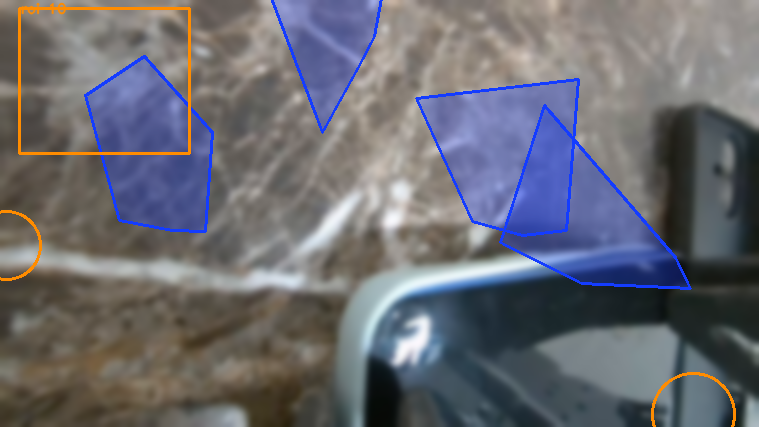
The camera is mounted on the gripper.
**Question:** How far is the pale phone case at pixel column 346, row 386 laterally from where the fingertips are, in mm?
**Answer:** 3 mm to the left.

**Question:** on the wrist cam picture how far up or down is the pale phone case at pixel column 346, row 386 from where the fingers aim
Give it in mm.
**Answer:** 9 mm up.

